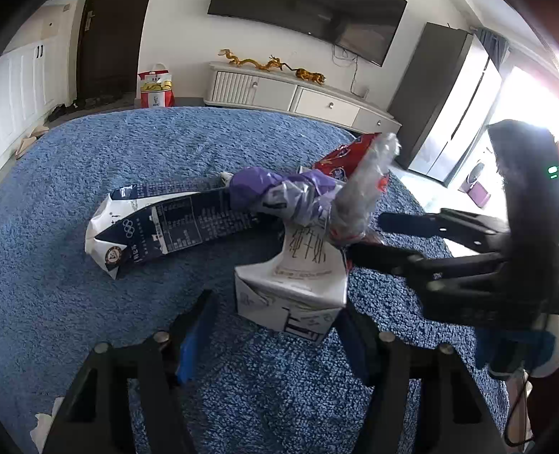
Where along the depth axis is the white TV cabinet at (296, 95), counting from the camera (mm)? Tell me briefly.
About 1401 millimetres from the camera.
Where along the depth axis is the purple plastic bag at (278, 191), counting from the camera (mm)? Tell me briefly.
About 124 millimetres from the camera.
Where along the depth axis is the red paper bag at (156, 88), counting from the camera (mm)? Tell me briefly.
About 1109 millimetres from the camera.
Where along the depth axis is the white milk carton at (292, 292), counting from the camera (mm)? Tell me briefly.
About 97 millimetres from the camera.
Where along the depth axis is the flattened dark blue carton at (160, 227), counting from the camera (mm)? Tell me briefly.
About 123 millimetres from the camera.
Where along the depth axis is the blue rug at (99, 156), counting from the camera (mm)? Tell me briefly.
About 179 millimetres from the camera.
